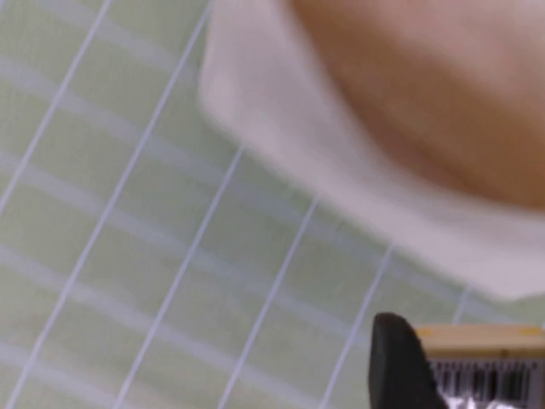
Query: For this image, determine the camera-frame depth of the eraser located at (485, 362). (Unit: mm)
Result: 114 millimetres
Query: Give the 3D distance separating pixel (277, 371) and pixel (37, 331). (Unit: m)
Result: 0.126 metres
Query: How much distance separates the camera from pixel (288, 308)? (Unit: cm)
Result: 27.9 centimetres
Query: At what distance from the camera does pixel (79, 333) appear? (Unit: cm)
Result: 27.0 centimetres
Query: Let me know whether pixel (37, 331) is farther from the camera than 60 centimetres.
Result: No
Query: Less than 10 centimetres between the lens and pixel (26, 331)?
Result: No
